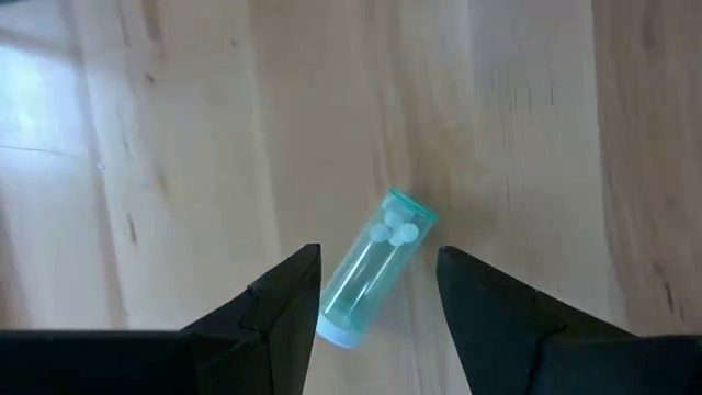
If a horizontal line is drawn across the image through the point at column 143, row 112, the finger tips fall below it.
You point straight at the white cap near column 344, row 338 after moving 1.4 cm left and 4.6 cm down.
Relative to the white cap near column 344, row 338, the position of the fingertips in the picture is higher.
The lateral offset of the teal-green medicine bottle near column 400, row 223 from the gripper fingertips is 0.8 cm right.
